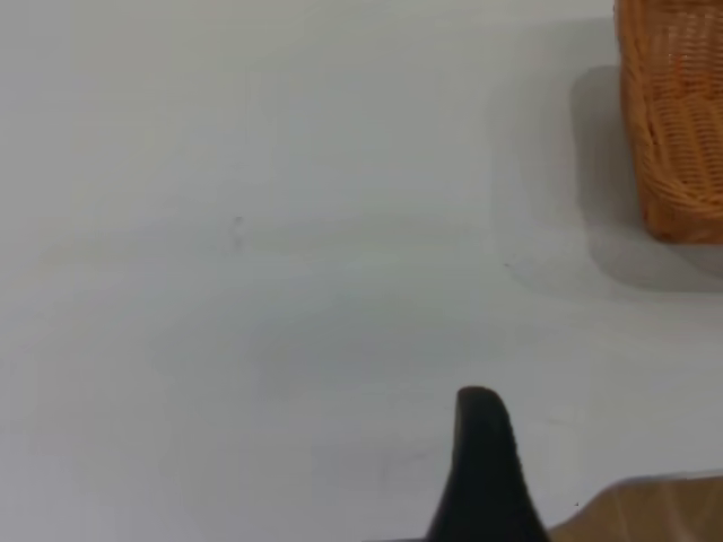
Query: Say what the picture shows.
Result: A mostly bare, pale grey-white surface with part of a brown wicker basket at the upper right and a dark gripper finger at the bottom edge.
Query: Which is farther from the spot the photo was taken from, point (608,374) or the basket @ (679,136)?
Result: Between point (608,374) and the basket @ (679,136), the more distant from the lens is the basket @ (679,136).
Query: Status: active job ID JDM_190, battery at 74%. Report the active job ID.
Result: JDM_190
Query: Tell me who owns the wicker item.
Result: Can't tell from the photo.
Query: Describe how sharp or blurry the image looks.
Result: The image is somewhat soft and slightly blurry.
